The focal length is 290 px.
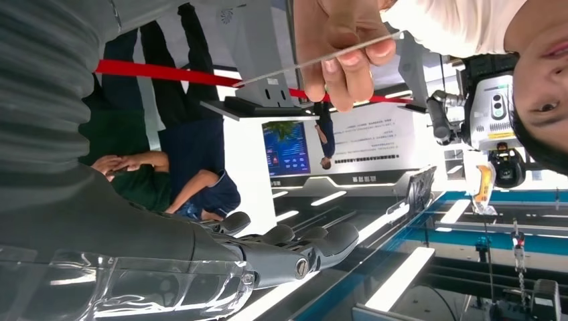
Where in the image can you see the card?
[315, 60]

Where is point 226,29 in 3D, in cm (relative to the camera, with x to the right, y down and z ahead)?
(-26.3, -62.7, 133.5)

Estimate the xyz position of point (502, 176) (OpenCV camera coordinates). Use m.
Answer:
(1.210, 0.066, 1.579)

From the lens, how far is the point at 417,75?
2.973 m

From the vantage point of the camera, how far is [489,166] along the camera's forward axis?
4.984 feet

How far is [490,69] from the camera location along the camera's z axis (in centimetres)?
153.9

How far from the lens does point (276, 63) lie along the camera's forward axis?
4.357ft

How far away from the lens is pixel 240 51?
1.276 m

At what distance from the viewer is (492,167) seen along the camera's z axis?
4.982ft

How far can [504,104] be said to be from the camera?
1474 millimetres

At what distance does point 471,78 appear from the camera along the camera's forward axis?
1586mm
